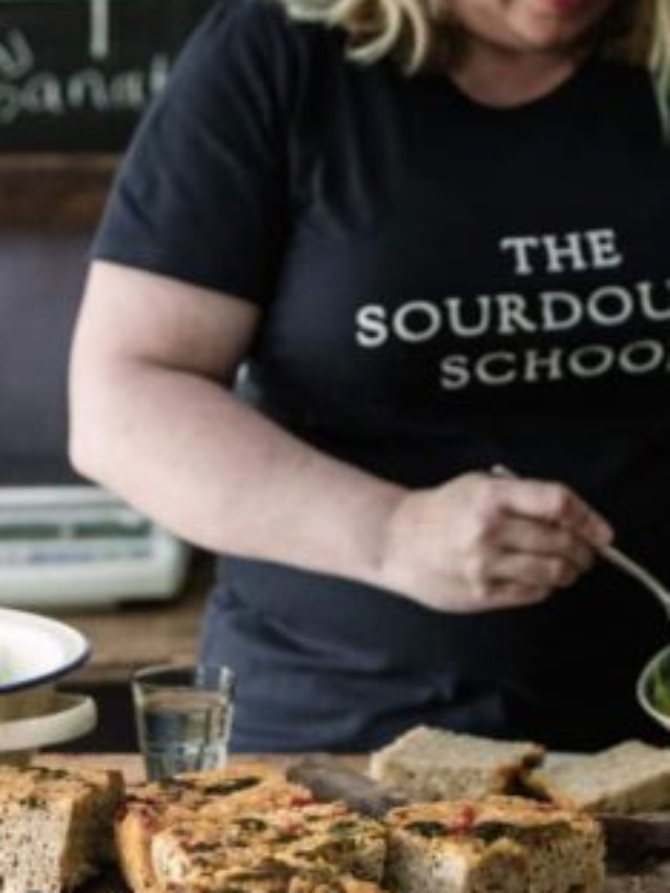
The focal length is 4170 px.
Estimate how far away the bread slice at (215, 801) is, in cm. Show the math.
Opposite edges: (124, 884), (306, 789)
True size ≈ 8.8 cm
Apparent size = √((306 - 124)² + (884 - 789)²) = 205 px
Distance from the camera = focal length × true size / apparent size = 4170 × 8.8 / 205 = 179.0 cm
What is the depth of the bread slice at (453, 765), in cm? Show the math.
Opposite edges: (367, 761), (540, 759)
True size ≈ 7.8 cm
Apparent size = √((540 - 367)² + (761 - 759)²) = 173 px
Distance from the camera = focal length × true size / apparent size = 4170 × 7.8 / 173 = 188.0 cm
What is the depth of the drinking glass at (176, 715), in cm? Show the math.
Opposite edges: (181, 665), (181, 777)
True size ≈ 5.1 cm
Apparent size = 777 - 665 = 112 px
Distance from the camera = focal length × true size / apparent size = 4170 × 5.1 / 112 = 189.9 cm
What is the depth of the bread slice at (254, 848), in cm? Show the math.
Opposite edges: (150, 845), (387, 844)
True size ≈ 9.7 cm
Apparent size = √((387 - 150)² + (845 - 844)²) = 237 px
Distance from the camera = focal length × true size / apparent size = 4170 × 9.7 / 237 = 170.7 cm
